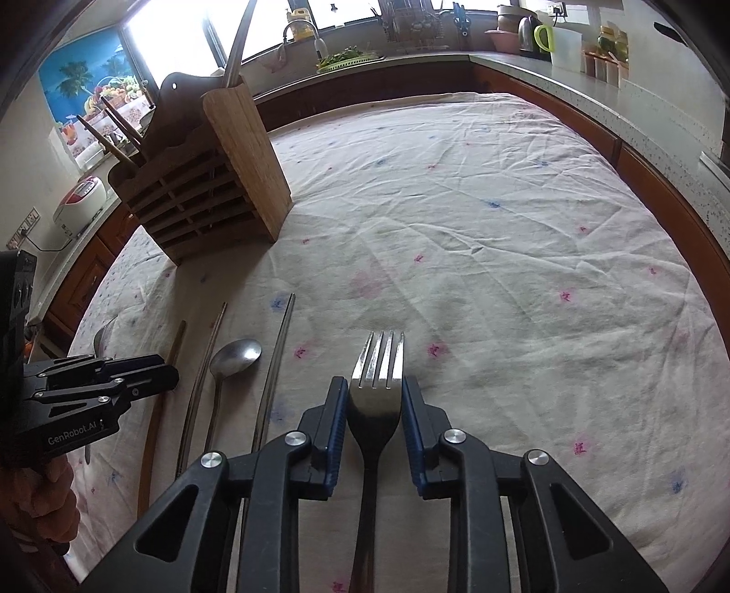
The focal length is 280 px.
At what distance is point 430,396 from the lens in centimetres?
12.3

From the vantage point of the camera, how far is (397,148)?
0.277 metres

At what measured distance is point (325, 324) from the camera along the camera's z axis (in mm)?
160

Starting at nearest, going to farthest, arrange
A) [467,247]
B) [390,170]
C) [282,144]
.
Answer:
[467,247] → [390,170] → [282,144]

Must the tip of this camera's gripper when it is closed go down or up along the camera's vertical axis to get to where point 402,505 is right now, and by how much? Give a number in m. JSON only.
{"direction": "down", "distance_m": 0.044}

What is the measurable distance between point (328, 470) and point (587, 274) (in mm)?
173

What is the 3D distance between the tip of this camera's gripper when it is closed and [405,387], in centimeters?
2.4

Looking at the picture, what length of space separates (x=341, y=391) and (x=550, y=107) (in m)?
0.594

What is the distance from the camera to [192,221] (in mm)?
205

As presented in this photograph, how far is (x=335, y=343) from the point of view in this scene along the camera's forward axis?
0.152 m

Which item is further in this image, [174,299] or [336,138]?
[336,138]

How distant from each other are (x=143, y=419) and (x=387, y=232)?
234 mm

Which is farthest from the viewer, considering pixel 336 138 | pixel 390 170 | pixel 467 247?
pixel 336 138

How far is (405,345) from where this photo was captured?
0.140 metres

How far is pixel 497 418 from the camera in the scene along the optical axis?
0.355 ft

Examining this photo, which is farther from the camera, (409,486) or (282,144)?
(282,144)

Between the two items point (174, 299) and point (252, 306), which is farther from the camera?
point (174, 299)

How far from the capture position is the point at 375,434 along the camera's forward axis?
107mm

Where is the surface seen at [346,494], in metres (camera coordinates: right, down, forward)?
(-0.011, 0.079, 0.104)

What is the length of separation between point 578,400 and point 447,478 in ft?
0.271

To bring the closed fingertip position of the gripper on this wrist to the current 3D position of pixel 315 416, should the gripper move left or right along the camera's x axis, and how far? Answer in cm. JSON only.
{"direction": "left", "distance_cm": 2.1}

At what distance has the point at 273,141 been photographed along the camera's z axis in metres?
0.417

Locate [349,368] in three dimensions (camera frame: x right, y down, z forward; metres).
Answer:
(-0.011, 0.028, 0.141)

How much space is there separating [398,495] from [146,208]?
0.299 meters

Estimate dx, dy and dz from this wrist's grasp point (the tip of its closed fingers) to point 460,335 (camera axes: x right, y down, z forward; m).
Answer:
(0.044, -0.025, 0.007)

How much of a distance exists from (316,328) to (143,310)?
21.7 centimetres

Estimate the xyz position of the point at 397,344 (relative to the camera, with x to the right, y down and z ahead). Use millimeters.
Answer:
(13, 15, 135)
